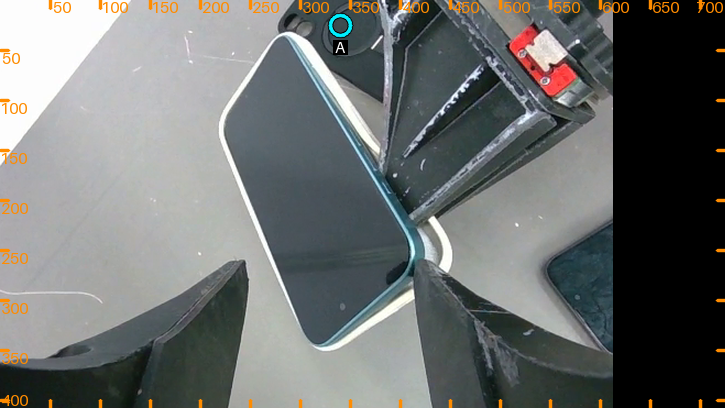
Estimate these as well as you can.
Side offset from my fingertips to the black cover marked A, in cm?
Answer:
1 centimetre to the right.
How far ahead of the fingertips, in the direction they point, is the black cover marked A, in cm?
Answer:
29 centimetres.
